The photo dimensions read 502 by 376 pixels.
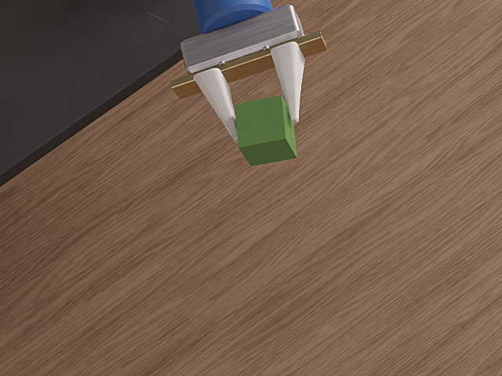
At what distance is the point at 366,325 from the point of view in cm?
206.0

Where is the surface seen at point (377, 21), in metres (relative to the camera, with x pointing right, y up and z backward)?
(0.200, 0.263, -2.195)

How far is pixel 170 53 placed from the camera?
128.5 cm

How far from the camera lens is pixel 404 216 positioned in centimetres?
210.6

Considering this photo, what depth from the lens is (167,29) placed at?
1.291m

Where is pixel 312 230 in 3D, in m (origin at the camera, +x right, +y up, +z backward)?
(0.093, -0.064, -2.100)

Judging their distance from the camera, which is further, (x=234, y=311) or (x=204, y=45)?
(x=234, y=311)

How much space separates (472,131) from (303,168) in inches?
10.56

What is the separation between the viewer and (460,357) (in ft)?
6.714

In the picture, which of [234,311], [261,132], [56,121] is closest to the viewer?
[261,132]

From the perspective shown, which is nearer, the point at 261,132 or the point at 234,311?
the point at 261,132

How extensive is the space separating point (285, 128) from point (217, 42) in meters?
0.090

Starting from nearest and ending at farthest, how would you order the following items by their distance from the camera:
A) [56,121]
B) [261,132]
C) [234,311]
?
1. [261,132]
2. [56,121]
3. [234,311]

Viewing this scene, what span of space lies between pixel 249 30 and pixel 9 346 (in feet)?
3.792

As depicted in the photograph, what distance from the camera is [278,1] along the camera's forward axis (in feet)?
7.234

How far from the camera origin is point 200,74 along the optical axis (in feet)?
3.287

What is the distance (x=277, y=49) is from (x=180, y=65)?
1192 millimetres

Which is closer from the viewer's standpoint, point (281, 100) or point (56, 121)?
point (281, 100)

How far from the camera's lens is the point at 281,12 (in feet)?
3.304

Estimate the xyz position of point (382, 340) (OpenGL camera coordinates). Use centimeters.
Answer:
(19.4, -22.5, -205.4)

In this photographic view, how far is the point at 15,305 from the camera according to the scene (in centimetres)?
206.9

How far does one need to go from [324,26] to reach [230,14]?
1.199 m
